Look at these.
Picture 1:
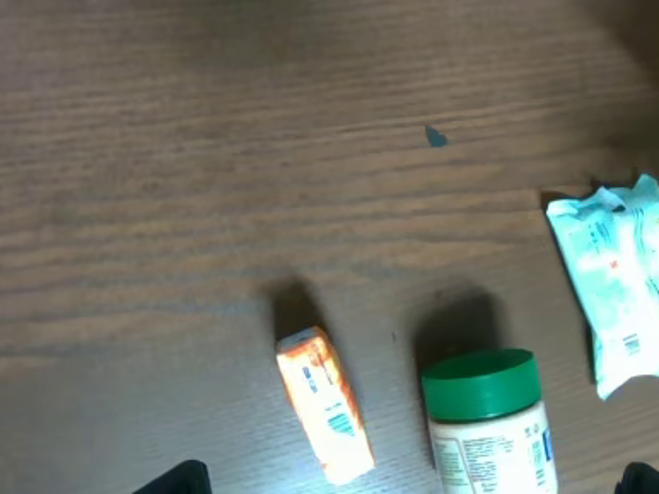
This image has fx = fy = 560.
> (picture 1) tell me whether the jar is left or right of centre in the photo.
right
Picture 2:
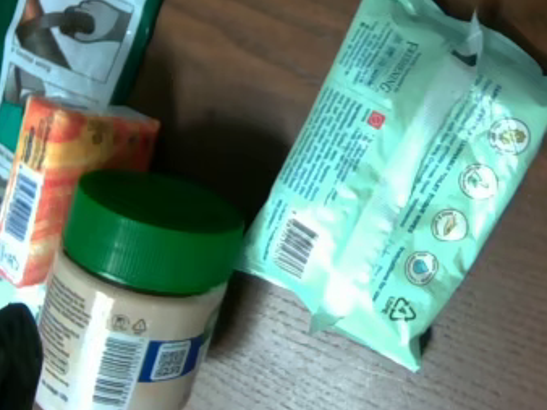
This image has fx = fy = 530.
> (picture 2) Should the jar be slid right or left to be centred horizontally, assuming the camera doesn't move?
right
